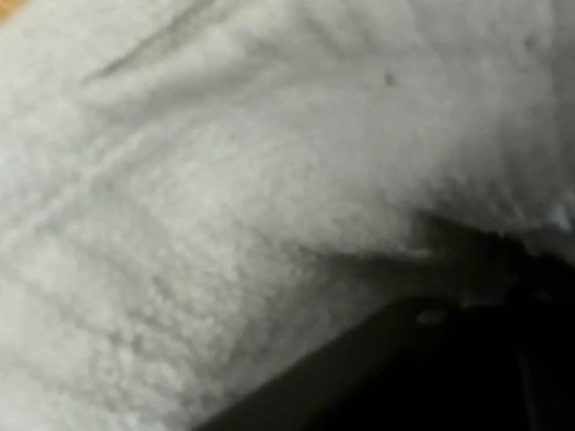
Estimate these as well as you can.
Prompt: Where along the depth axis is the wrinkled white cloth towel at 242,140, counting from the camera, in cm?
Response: I'd say 12.8 centimeters.

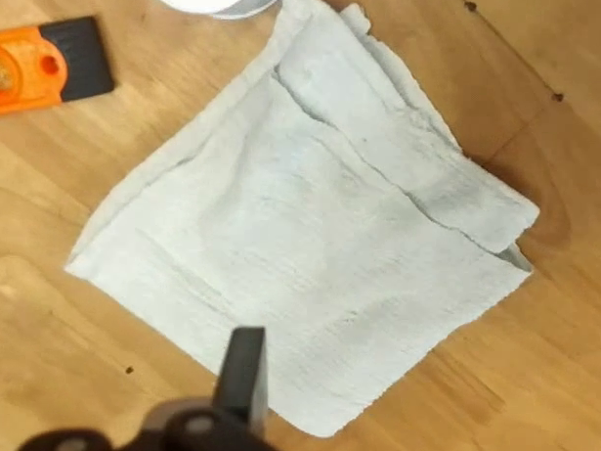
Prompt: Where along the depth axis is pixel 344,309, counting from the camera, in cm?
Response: I'd say 42.7 centimeters.

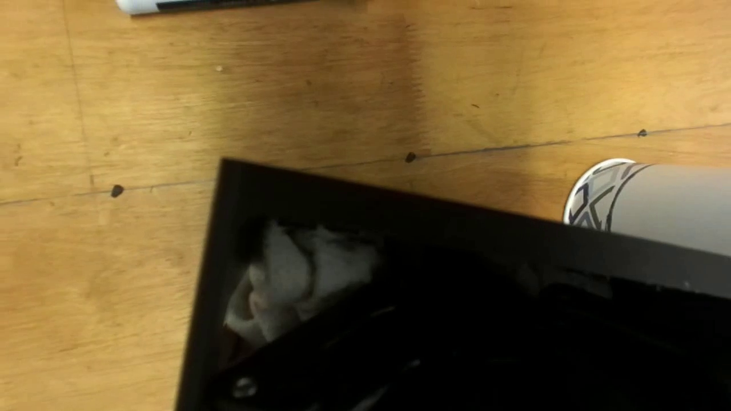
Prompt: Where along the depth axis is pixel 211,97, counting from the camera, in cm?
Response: I'd say 20.7 centimeters.

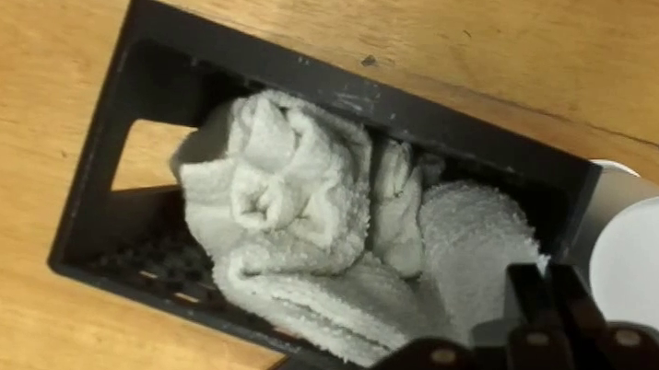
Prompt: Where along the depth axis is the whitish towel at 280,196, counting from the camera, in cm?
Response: I'd say 21.6 centimeters.

